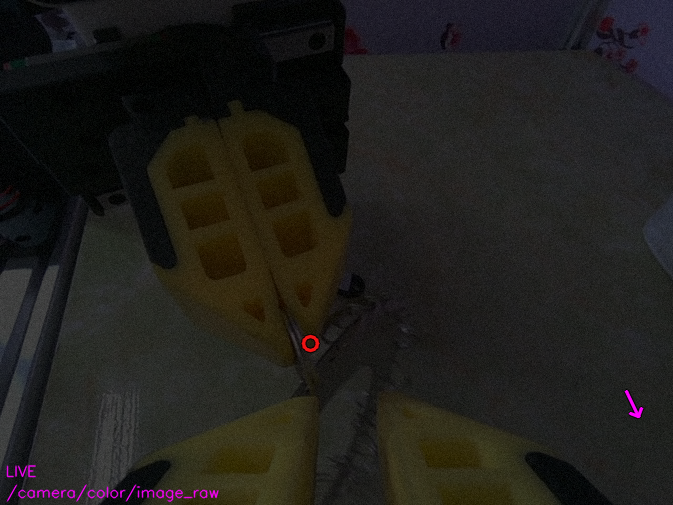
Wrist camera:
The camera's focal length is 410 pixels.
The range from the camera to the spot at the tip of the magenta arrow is 0.26 metres.
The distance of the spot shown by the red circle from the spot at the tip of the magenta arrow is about 0.27 metres.
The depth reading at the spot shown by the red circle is 0.10 metres.
